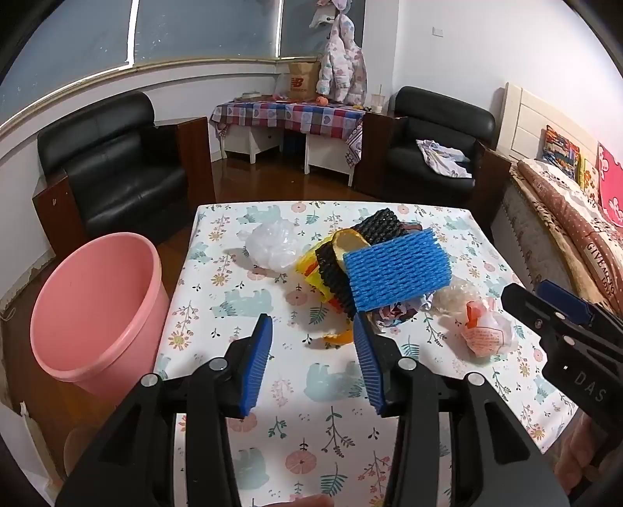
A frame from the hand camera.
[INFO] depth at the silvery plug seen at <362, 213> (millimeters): not in view
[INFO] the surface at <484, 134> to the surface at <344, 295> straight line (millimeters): 1849
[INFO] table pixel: <218, 273>
